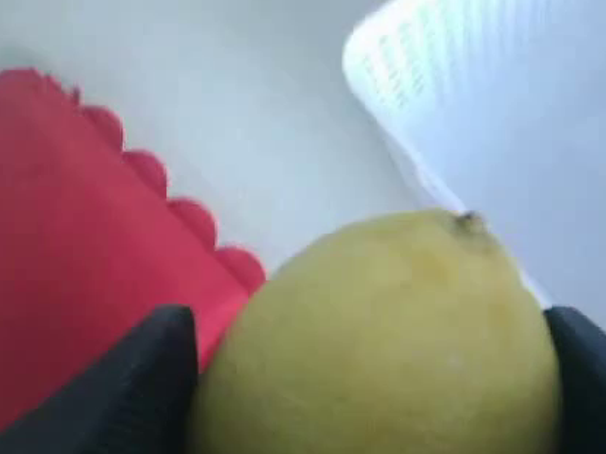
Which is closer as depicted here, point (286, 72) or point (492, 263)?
point (492, 263)

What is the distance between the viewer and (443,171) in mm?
328

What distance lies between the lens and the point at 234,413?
0.09 metres

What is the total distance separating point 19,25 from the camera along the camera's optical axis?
423 millimetres

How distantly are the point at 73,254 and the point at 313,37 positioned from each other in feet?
0.53

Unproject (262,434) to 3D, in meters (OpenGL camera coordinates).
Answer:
(-0.005, -0.025, -0.090)

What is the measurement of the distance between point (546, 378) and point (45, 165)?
1.078 feet

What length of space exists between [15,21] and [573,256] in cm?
33.3

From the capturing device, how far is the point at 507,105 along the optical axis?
0.33 m

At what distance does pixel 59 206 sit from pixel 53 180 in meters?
0.01

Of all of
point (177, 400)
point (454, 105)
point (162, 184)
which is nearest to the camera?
point (177, 400)

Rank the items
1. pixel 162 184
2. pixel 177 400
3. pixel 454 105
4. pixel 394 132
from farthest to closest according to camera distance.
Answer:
1. pixel 162 184
2. pixel 454 105
3. pixel 394 132
4. pixel 177 400

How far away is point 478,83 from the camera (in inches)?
12.95

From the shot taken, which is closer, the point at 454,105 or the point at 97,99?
the point at 454,105

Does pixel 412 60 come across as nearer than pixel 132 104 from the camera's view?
Yes

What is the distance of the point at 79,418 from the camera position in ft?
0.28

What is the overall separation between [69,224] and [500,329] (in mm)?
306

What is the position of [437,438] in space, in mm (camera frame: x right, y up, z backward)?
(16, -24, -85)

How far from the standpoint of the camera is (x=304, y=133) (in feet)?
1.17

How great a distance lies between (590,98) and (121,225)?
230 millimetres

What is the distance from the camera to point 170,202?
36.1 cm

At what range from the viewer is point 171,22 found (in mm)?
399

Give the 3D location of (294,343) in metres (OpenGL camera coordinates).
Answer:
(-0.001, -0.014, -0.091)
